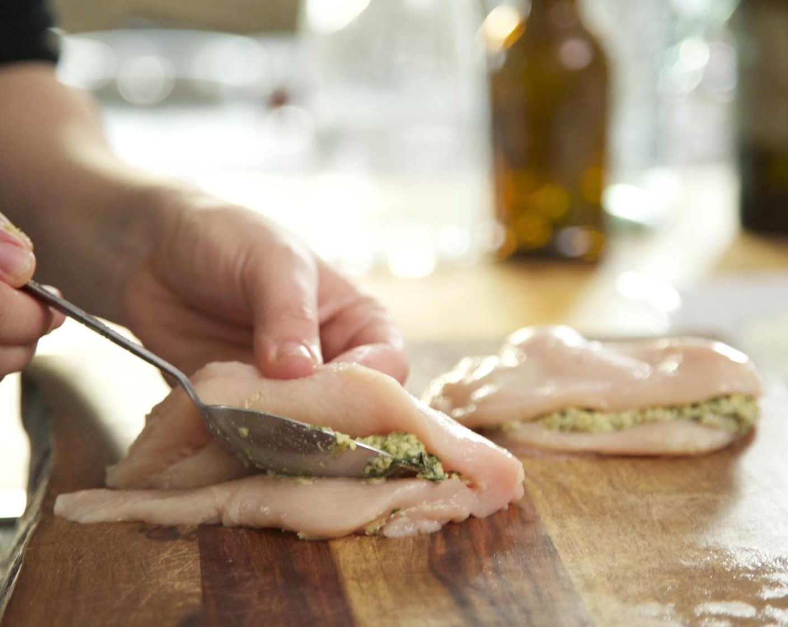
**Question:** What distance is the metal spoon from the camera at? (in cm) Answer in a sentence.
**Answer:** From the lens, the metal spoon is about 58.3 centimetres away.

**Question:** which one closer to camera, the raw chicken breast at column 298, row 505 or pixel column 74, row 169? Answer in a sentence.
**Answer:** Between the raw chicken breast at column 298, row 505 and pixel column 74, row 169, the one more in the foreground is the raw chicken breast at column 298, row 505.

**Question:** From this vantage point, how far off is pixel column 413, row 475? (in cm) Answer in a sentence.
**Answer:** In camera coordinates, pixel column 413, row 475 has a depth of 58.9 centimetres.

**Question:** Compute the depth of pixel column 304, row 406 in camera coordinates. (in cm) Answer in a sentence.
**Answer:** Judging by eye, pixel column 304, row 406 is 59.0 centimetres from the camera.

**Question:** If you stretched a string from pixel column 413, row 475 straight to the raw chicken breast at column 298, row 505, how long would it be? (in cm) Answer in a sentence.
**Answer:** Taking depth into account, pixel column 413, row 475 and the raw chicken breast at column 298, row 505 are 4.5 centimetres apart.

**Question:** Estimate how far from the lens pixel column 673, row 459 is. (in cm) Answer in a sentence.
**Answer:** Along the camera's viewing axis, pixel column 673, row 459 is 64.1 centimetres out.

